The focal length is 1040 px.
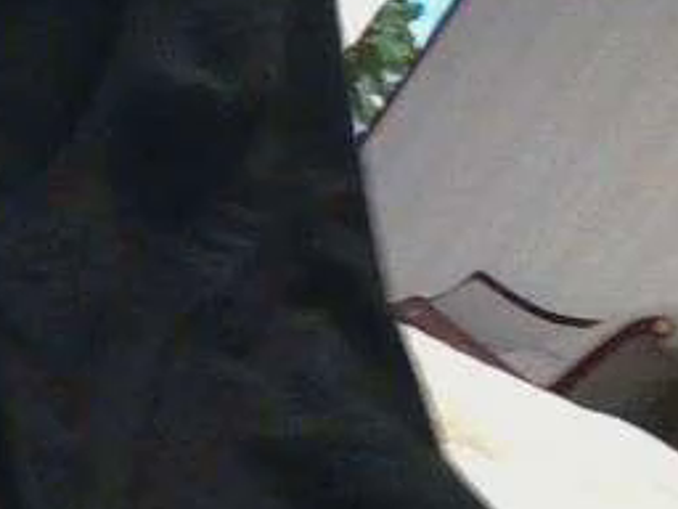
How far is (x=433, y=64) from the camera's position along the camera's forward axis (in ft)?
15.15

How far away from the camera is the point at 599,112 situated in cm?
409.0

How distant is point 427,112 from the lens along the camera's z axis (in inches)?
179.21

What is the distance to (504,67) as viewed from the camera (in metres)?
4.40

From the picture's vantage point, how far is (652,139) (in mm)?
3935

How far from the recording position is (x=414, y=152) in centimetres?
451.6

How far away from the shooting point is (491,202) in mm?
4225

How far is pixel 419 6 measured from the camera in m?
4.80
